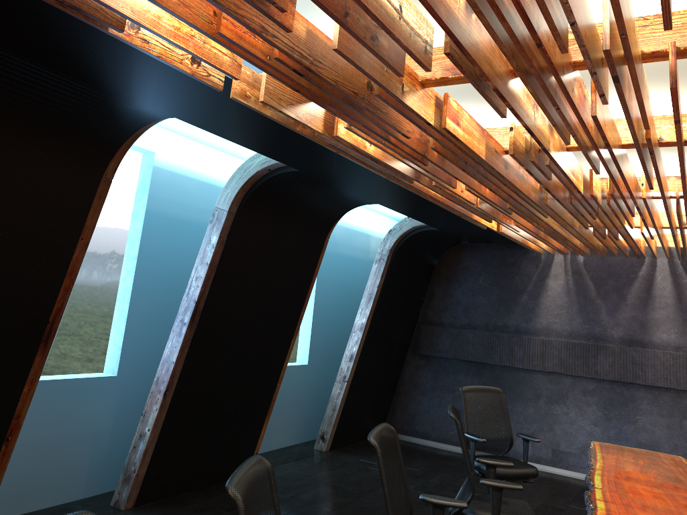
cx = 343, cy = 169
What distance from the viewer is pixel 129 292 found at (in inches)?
230

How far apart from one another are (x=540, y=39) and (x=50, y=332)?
3.82 m

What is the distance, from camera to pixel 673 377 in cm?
746

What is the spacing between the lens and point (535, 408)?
8205 mm

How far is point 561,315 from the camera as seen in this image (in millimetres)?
8327

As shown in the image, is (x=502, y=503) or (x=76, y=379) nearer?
(x=502, y=503)

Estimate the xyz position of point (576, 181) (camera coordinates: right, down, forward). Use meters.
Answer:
(1.69, 0.09, 4.27)

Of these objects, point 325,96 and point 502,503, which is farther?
point 502,503

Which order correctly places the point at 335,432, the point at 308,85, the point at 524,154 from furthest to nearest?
1. the point at 335,432
2. the point at 524,154
3. the point at 308,85

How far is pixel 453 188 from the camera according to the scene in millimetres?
4693

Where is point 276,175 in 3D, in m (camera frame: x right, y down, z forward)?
(-0.60, 0.05, 5.33)

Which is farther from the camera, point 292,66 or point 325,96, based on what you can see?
point 325,96

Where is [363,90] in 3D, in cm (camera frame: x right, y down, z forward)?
(10, -40, 299)

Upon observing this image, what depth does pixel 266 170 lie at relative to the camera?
17.5 ft

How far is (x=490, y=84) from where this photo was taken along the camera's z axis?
2.57 metres

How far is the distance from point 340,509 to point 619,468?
2.58 meters

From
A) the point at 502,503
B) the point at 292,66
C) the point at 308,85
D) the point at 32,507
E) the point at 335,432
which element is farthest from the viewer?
the point at 335,432

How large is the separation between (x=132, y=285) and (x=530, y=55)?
4.82 m

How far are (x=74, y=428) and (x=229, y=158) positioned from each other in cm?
325

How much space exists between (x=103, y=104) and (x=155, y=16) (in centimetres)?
159

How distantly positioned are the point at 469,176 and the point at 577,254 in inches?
174

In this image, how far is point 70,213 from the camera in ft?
13.3

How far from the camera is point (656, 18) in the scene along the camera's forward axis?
2541 millimetres
